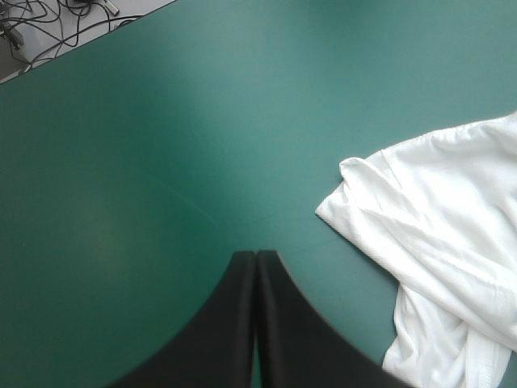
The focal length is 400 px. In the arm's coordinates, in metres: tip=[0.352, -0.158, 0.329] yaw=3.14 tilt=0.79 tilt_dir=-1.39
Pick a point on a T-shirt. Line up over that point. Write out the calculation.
T-shirt: pixel (452, 217)
Going straight down, the gripper lands at: (314, 323)
Gap right in the picture ≈ 0.127 m
Gap up in the picture ≈ 0.081 m
Picture right, in the arm's axes = (cos(yaw), sin(yaw)) = (cos(3.14), sin(3.14)) = (-1.000, 0.002)
Picture up, in the arm's axes = (-sin(yaw), cos(yaw)) = (-0.002, -1.000)
Move = gap right · picture right + gap up · picture up = 0.127 · (-1.000, 0.002) + 0.081 · (-0.002, -1.000) = (-0.127, -0.081) m
Goal = tip + move = (0.352, -0.158) + (-0.127, -0.081) = (0.225, -0.239) m
Distance to move = √((-0.127)² + (-0.081)²) = 0.151 m
Lined up already (within 0.02 m)? 0.151 ≥ 0.02, so no
